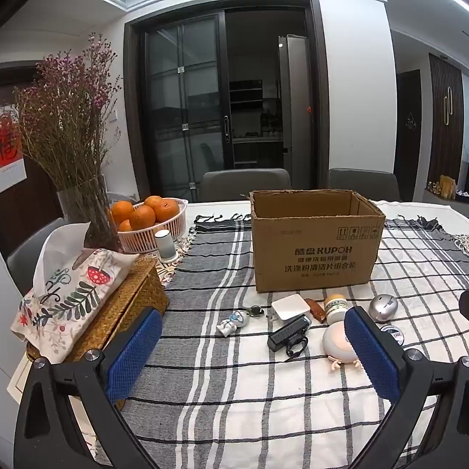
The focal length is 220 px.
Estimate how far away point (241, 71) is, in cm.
270.6
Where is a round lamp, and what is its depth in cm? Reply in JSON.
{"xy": [335, 343], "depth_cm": 27.0}
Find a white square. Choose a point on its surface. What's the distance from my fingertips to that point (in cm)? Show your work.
Where the fingertips would meet: at (252, 303), depth ≈ 13.1 cm
White square: at (290, 307), depth ≈ 34.7 cm
Ahead = object depth − fingertip depth = 34.7 − 13.1 = 21.6 cm
Right of the fingertips ≈ 6.2 cm
Down from the fingertips ≈ 6.5 cm
Distance = √(ahead² + right² + down²) = √(21.6² + 6.2² + 6.5²) = 23.4 cm
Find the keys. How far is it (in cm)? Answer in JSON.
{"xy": [254, 310], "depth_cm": 36.4}
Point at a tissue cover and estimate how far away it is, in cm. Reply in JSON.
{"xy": [71, 289], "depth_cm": 21.6}
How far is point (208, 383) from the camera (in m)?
0.255
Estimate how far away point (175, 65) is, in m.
1.230
